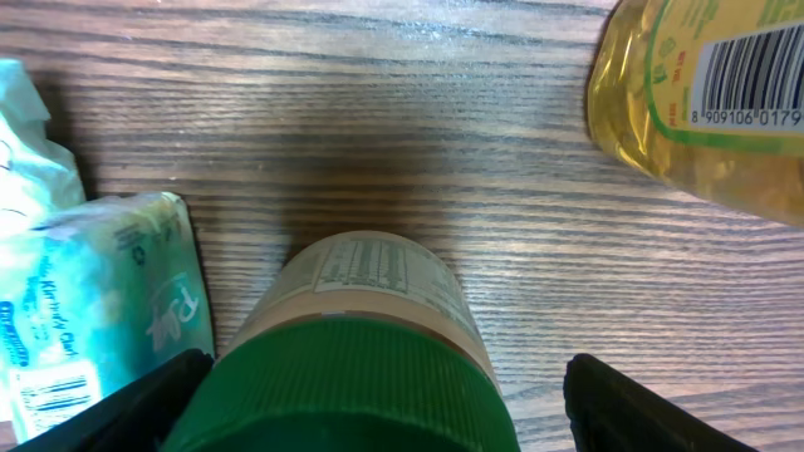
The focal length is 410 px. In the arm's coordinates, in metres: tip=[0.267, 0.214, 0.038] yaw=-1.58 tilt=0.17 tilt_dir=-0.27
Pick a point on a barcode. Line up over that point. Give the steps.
Barcode: pixel (704, 102)
Spot straight below the gripper: (392, 289)
Error right in the image ≈ 0.060 m
Error up in the image ≈ 0.062 m
Image right, in the arm's axes = (cos(yaw), sin(yaw)) = (cos(-1.58), sin(-1.58)) = (-0.009, -1.000)
Image up, in the arm's axes = (-sin(yaw), cos(yaw)) = (1.000, -0.009)
Move = error right * image right + error up * image up = 0.060 * (-0.009, -1.000) + 0.062 * (1.000, -0.009) = (0.061, -0.061) m
New position = tip + move = (0.267, 0.214) + (0.061, -0.061) = (0.328, 0.153) m
Length of the move = sqrt(0.061^2 + (-0.061)^2) = 0.086 m
Lined up already (within 0.02 m)? 0.086 >= 0.02, so no
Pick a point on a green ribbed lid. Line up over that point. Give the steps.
Green ribbed lid: pixel (364, 376)
Spot straight below the gripper: (392, 289)
Error right in the image ≈ -0.006 m
Error up in the image ≈ 0.019 m, ignoring height (the point only appears below the landing spot because of the viewpoint)
Image right, in the arm's axes = (cos(yaw), sin(yaw)) = (cos(-1.58), sin(-1.58)) = (-0.009, -1.000)
Image up, in the arm's axes = (-sin(yaw), cos(yaw)) = (1.000, -0.009)
Move = error right * image right + error up * image up = -0.006 * (-0.009, -1.000) + 0.019 * (1.000, -0.009) = (0.019, 0.006) m
New position = tip + move = (0.267, 0.214) + (0.019, 0.006) = (0.286, 0.220) m
Length of the move = sqrt(0.019^2 + 0.006^2) = 0.01992 m
Lined up already (within 0.02 m)? 0.01992 < 0.02, so yes
